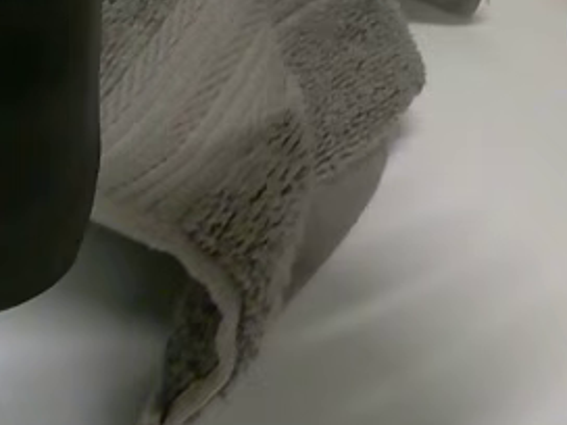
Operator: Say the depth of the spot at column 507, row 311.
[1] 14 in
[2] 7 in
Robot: 1
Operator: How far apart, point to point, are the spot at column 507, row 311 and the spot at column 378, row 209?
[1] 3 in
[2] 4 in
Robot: 1
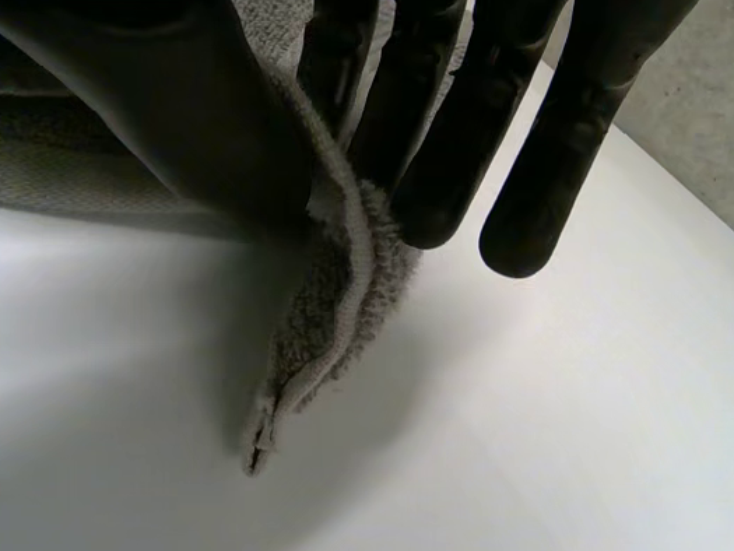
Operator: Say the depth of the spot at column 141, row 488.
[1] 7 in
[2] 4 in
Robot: 1
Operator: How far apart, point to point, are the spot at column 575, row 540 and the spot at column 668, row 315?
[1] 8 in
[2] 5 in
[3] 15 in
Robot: 1
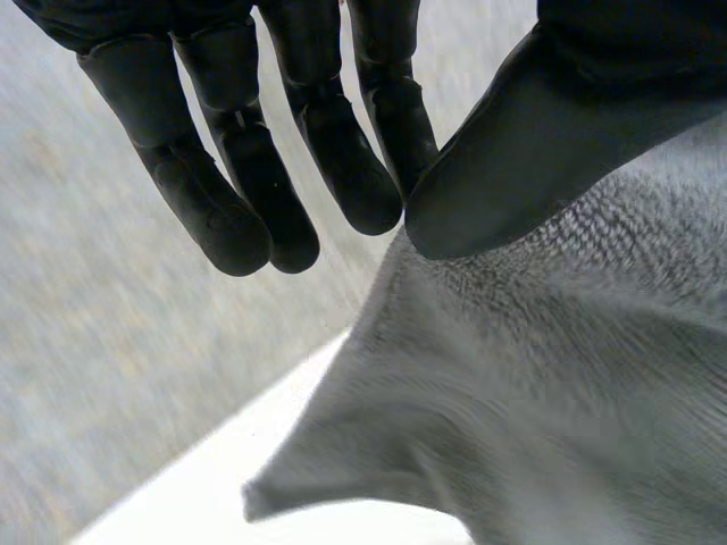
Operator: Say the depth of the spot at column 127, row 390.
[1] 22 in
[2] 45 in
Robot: 1
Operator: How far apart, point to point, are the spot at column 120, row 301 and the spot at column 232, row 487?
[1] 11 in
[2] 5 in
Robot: 1
